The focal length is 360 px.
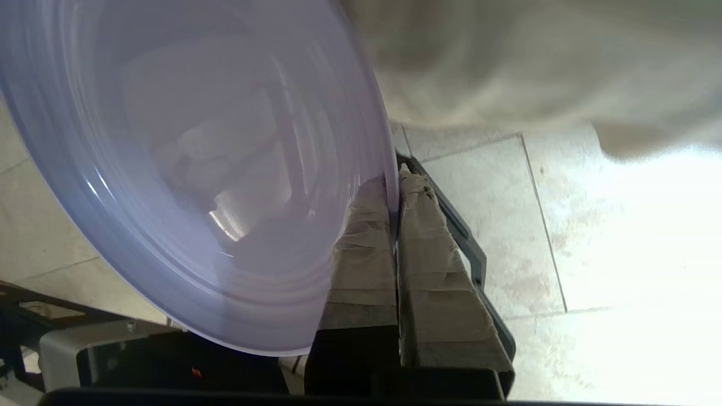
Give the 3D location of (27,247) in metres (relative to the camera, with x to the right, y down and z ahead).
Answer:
(-1.050, 0.128, 1.111)

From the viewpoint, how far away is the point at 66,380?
14.22 inches

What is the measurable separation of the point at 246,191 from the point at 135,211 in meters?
0.070

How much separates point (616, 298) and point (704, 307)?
111mm

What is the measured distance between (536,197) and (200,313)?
588mm

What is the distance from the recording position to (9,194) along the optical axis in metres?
1.084

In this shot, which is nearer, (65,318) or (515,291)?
(65,318)

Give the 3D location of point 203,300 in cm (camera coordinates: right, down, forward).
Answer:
(-9.7, 5.7, 21.7)

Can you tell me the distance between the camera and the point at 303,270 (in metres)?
0.201

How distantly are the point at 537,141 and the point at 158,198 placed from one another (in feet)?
1.911

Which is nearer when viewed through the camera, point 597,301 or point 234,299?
point 234,299

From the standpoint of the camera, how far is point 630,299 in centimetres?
61.9

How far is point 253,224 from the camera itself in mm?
209

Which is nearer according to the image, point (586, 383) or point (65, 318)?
point (65, 318)

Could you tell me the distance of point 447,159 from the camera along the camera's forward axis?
0.676 metres

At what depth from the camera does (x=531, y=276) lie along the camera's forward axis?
68.0 cm

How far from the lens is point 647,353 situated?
0.628 meters
